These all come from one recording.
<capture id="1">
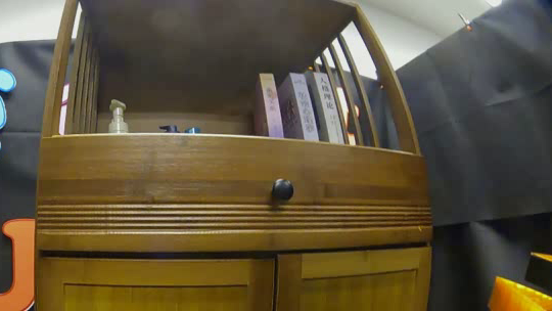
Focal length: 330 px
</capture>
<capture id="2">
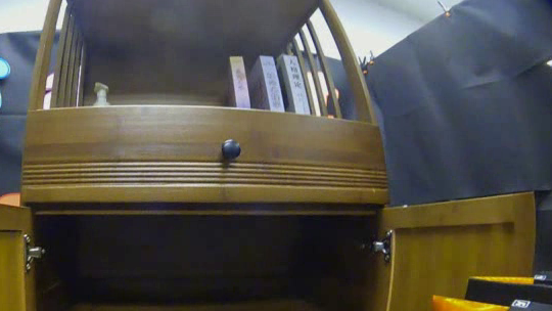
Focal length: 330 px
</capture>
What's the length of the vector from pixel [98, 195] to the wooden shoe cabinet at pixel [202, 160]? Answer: 0.148 metres.
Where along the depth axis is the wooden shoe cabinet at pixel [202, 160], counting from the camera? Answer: 0.431 metres.
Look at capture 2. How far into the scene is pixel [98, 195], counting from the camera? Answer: 0.356 metres.
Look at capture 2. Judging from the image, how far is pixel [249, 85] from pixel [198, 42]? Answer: 0.203 metres.
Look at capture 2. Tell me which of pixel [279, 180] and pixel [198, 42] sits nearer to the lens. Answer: Pixel [279, 180].
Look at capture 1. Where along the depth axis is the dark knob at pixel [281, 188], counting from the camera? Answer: 0.395 metres.
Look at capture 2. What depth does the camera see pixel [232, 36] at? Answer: 0.871 metres.
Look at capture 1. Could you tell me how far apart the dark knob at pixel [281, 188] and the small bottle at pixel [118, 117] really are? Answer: 0.512 metres.
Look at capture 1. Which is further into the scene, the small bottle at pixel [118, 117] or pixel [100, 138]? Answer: The small bottle at pixel [118, 117].
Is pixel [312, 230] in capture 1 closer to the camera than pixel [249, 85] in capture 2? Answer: Yes.
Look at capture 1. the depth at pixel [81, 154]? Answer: 0.325 metres.
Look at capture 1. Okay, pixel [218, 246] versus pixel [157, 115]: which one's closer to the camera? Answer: Pixel [218, 246].
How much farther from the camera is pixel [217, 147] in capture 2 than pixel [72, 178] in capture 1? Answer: 0.135 metres.
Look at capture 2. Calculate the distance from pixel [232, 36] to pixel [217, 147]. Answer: 0.563 metres.
